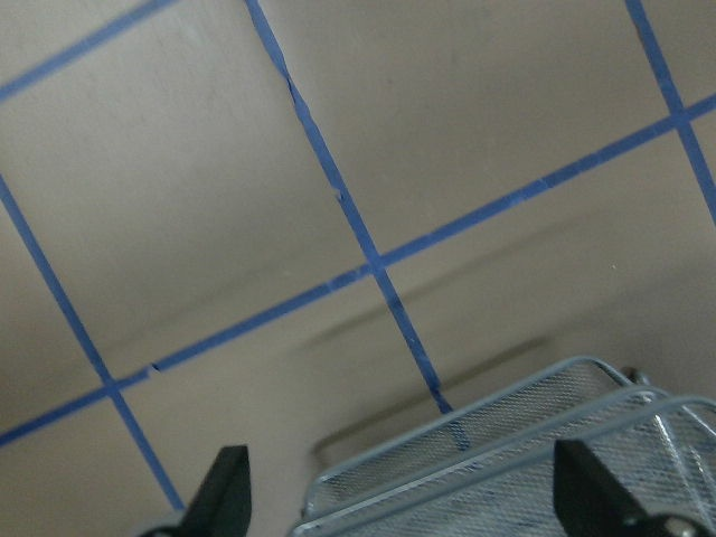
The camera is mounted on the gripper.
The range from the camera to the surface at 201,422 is 42cm.
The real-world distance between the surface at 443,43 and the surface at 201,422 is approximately 35cm.
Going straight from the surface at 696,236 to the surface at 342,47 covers 29cm.
